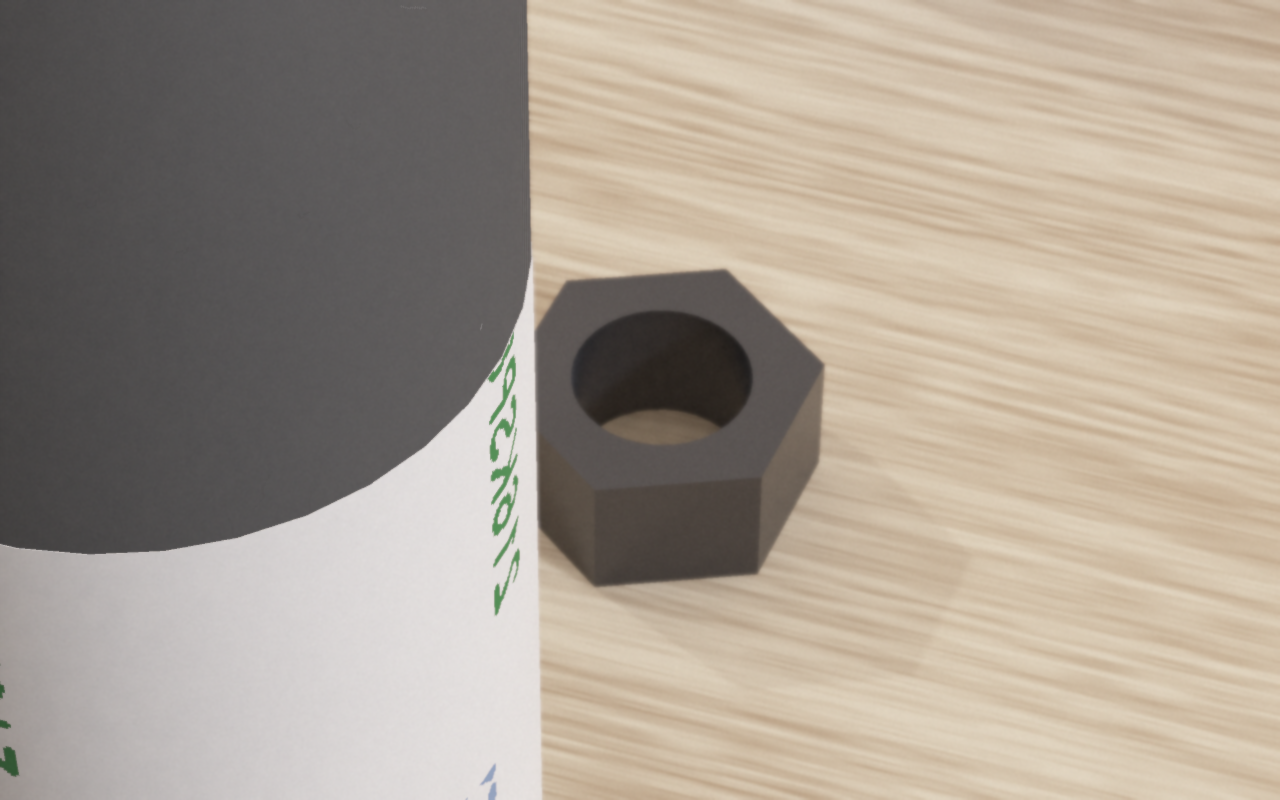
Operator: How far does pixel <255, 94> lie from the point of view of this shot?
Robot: 34.4 centimetres.
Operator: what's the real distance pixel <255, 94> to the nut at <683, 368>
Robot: 24.0 centimetres.
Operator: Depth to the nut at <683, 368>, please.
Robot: 58.0 centimetres.
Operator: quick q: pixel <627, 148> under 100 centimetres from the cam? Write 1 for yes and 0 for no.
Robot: 1
